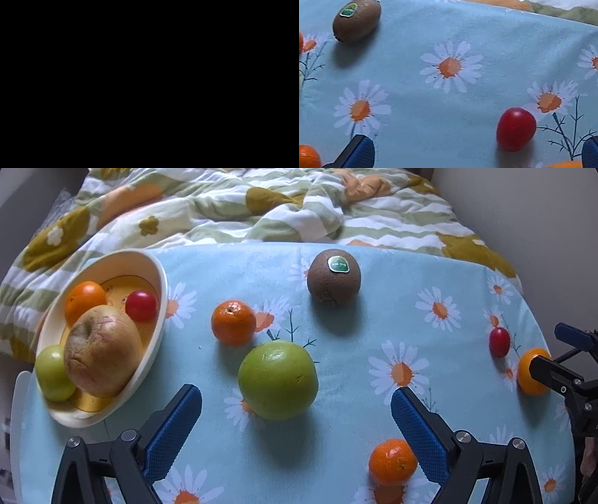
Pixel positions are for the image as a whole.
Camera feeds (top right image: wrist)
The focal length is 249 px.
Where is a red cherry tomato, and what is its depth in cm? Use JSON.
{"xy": [515, 128], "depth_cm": 18.1}
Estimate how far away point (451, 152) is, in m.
0.195
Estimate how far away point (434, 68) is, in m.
0.241
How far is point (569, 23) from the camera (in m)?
0.266
